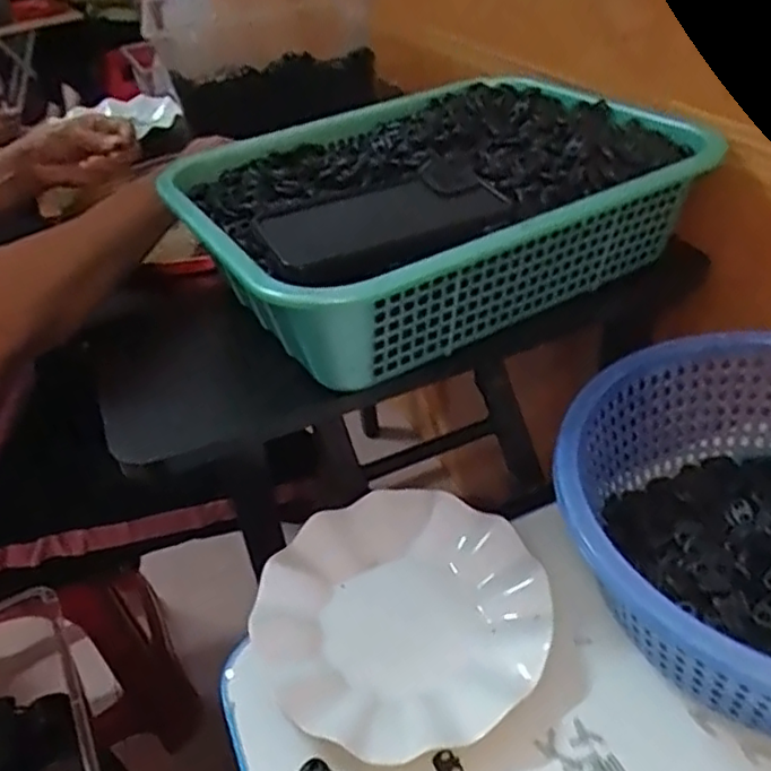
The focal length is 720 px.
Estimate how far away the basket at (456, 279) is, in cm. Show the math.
Opposite edges: (233, 294), (718, 132)
Actual span ≈ 42.6 cm
Span in the image = √((718 − 233)² + (294 − 132)²) = 511 px
Distance from the camera = focal length × actual span ÷ span in the image = 720 × 42.6 ÷ 511 = 60.0 cm
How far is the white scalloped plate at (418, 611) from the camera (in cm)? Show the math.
Opposite edges: (248, 627), (552, 627)
Actual span ≈ 19.2 cm
Span in the image = 552 − 248 = 304 px
Distance from the camera = focal length × actual span ÷ span in the image = 720 × 19.2 ÷ 304 = 45.5 cm
